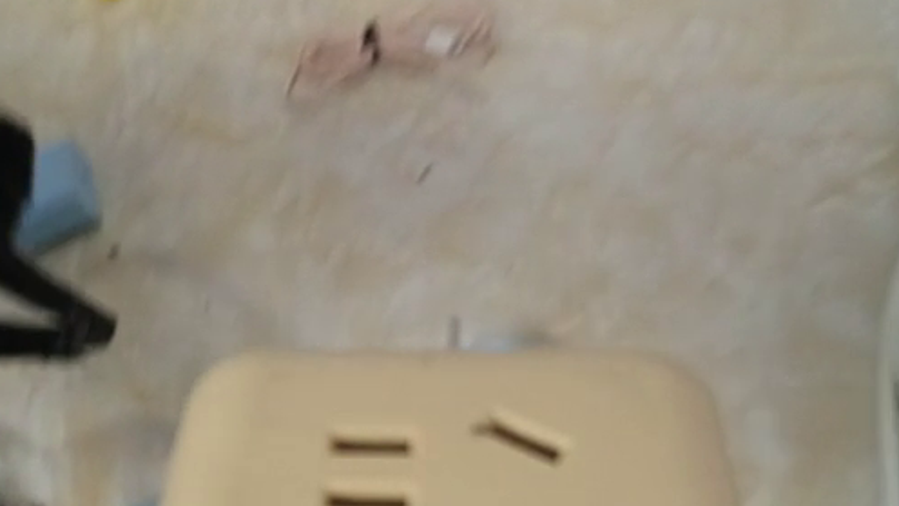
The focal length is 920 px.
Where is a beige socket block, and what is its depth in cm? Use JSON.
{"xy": [535, 492], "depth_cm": 7.7}
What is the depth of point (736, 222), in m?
0.364
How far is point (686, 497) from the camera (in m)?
0.077
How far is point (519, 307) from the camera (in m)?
0.366
